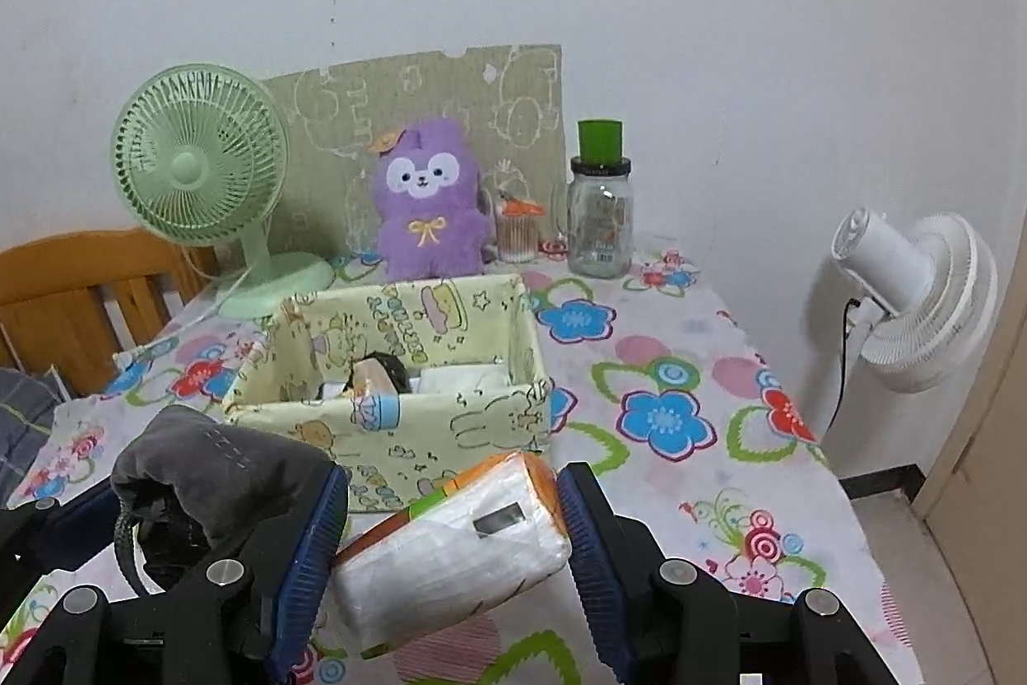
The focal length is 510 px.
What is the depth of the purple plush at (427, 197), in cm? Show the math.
Physical size ≈ 12.9 cm
Opposite edges: (375, 202), (478, 194)
Apparent size = √((478 − 375)² + (202 − 194)²) = 103 px
Depth = focal length × physical size ÷ apparent size = 510 × 12.9 ÷ 103 = 63.9 cm
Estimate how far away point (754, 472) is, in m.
0.313
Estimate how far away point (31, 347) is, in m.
0.870
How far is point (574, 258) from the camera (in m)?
0.599
